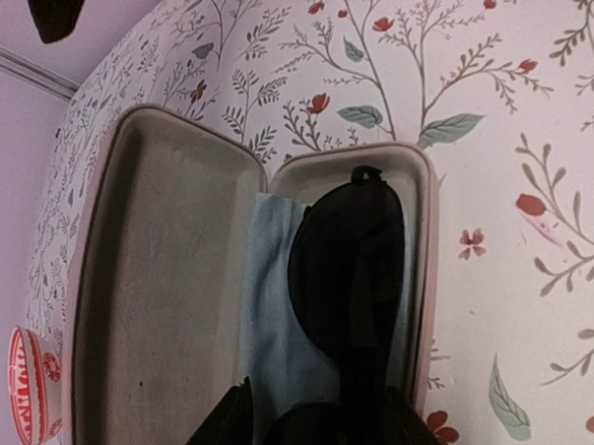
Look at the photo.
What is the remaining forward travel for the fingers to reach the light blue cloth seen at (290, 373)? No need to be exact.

Around 1 inch.

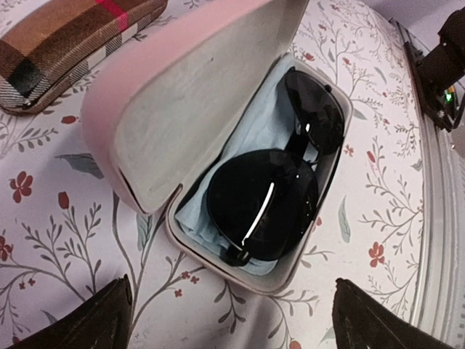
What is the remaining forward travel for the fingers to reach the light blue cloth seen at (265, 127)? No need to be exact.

Around 3 inches.

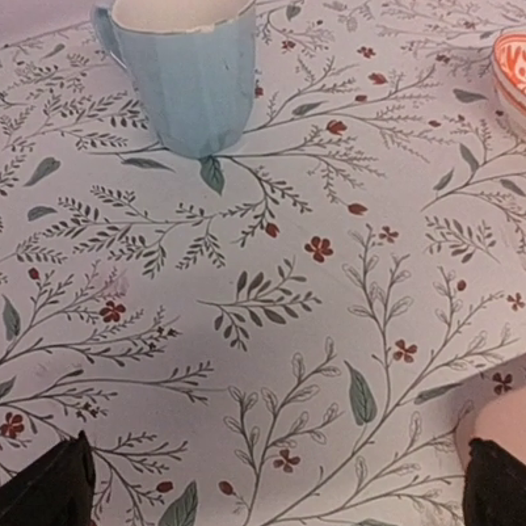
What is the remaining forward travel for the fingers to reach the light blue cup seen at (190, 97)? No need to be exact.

Around 8 inches.

